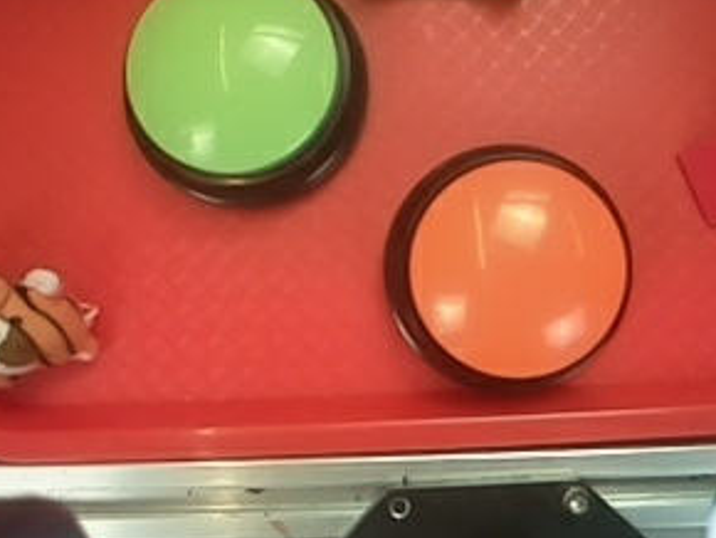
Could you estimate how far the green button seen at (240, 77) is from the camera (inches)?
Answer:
10.4in
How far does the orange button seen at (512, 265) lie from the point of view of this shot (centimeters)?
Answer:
25.3cm
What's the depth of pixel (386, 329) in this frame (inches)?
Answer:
11.4in
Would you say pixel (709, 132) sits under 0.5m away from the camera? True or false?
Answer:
true
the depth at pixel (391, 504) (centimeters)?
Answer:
26.8cm
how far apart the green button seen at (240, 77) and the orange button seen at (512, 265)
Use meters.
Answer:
0.106m
